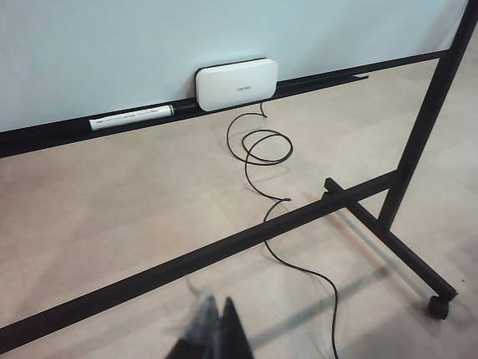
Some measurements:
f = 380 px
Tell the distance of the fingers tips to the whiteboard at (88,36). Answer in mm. 422 millimeters
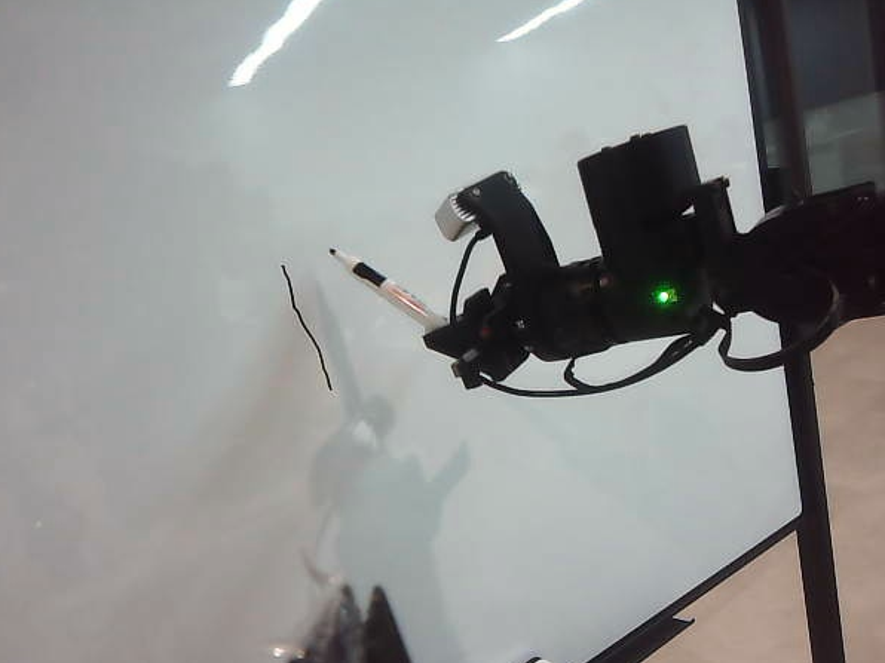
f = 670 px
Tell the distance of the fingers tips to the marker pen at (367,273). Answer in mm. 438 millimeters
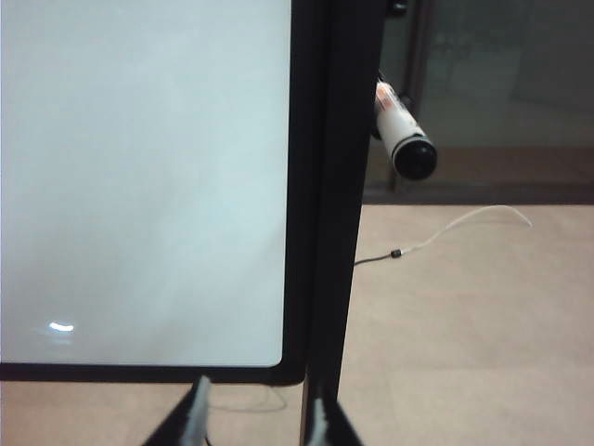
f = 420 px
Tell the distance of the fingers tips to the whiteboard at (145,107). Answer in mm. 147 millimeters
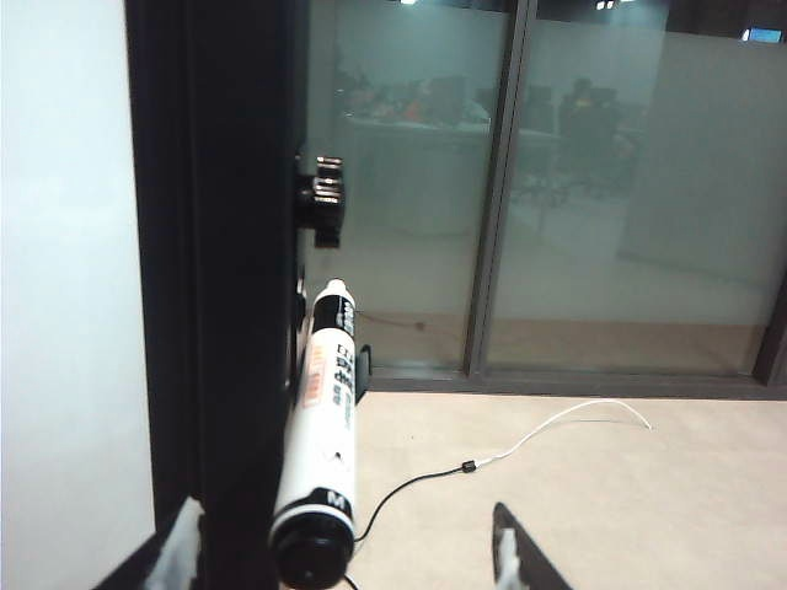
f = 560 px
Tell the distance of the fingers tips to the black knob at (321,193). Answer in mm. 68 millimeters
